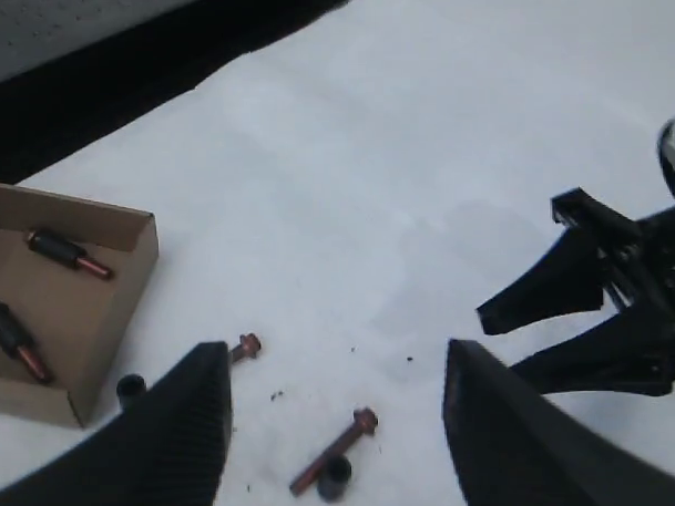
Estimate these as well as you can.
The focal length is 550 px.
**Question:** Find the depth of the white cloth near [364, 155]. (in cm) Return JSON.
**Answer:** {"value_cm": 66.8}

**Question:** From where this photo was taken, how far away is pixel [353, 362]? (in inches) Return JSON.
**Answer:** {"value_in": 17.9}

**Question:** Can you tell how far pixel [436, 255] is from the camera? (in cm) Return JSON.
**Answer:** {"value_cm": 56.2}

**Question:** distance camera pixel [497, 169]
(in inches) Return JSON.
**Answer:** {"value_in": 27.1}

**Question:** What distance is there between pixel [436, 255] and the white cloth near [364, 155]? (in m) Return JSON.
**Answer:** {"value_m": 0.175}

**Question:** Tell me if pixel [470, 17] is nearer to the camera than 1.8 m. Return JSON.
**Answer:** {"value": true}

